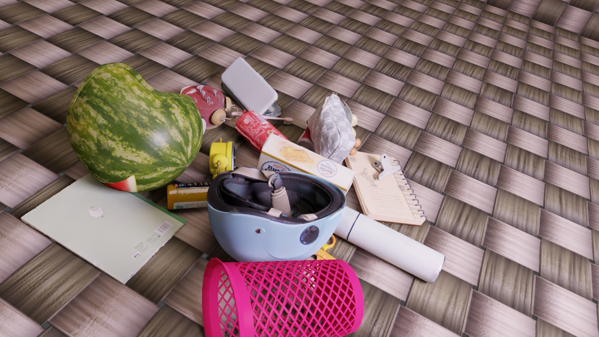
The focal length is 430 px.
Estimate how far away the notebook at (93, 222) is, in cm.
85.1
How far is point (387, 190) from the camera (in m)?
1.036
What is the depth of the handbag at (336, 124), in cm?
105.0
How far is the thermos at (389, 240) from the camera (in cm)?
89.9
